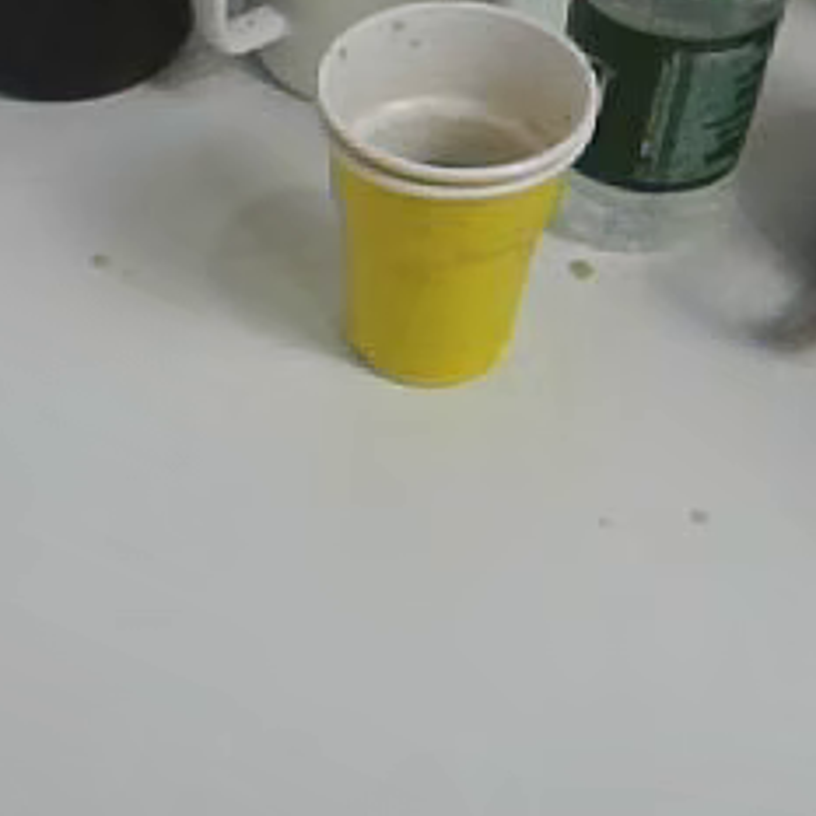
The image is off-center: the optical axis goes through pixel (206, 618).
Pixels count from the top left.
Give me the signed offset of the yellow cup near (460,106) from the camera along each of the axes x forward, y left, z up, in millimeters.
Answer: (478, -70, 141)
